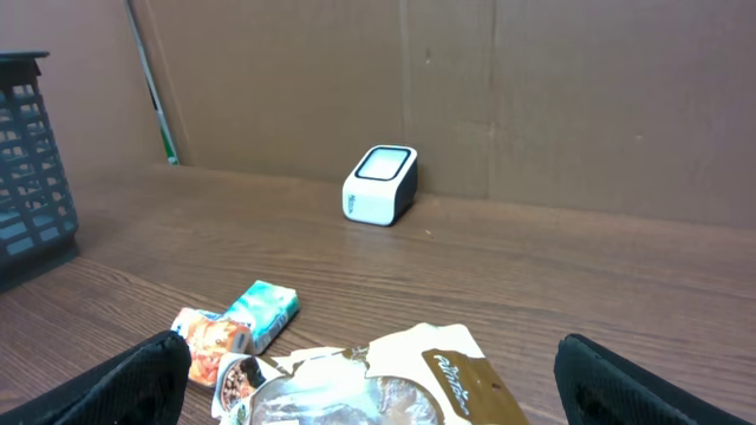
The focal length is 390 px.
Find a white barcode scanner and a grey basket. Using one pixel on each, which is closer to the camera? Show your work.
White barcode scanner: at (379, 190), depth ≈ 55.9 cm
Grey basket: at (38, 213), depth ≈ 49.8 cm
Compare the depths: 49.8 < 55.9
Answer: grey basket
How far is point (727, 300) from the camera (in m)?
0.369
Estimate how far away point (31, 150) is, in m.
0.479
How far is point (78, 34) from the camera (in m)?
0.872
